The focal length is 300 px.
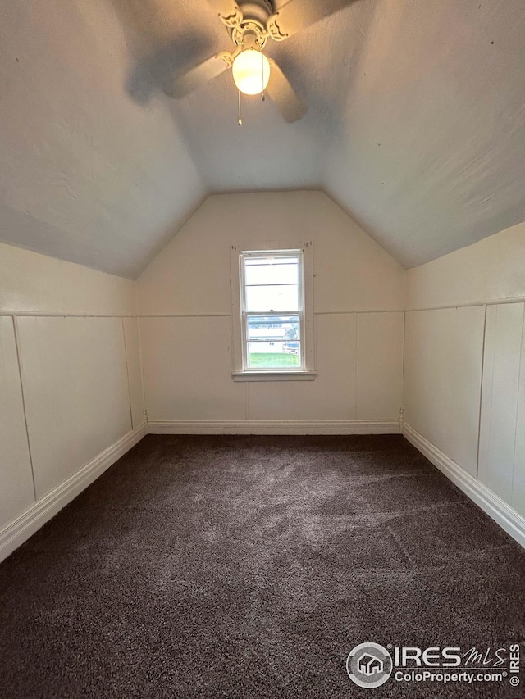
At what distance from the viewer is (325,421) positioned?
3256 mm

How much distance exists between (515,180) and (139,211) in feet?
7.84

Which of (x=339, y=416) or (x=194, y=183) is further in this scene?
(x=339, y=416)

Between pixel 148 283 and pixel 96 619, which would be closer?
pixel 96 619

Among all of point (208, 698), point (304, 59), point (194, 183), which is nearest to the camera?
point (208, 698)

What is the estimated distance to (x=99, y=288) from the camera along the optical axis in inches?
104

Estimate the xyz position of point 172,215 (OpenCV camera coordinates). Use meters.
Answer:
(-0.84, -1.24, 2.79)

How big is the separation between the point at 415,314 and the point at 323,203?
1.43 metres

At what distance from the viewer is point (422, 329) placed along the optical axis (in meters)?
2.78

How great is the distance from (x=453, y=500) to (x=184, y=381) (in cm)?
260

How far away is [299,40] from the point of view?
141 centimetres

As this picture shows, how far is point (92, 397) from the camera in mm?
2498

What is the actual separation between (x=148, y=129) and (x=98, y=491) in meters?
2.53

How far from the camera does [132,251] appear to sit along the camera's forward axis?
274cm

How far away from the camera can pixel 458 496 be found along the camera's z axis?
6.88ft

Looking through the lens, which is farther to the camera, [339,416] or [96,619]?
[339,416]

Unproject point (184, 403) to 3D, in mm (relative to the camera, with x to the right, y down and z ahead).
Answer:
(-874, 604, 3340)

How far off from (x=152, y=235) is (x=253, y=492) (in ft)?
7.86

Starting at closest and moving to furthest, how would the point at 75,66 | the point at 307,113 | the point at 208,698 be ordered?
1. the point at 208,698
2. the point at 75,66
3. the point at 307,113

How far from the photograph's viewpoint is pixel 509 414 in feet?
5.82

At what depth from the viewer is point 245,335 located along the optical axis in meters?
3.27

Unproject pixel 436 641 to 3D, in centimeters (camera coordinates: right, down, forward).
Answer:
(68, 114, 117)

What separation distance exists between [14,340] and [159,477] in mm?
1448
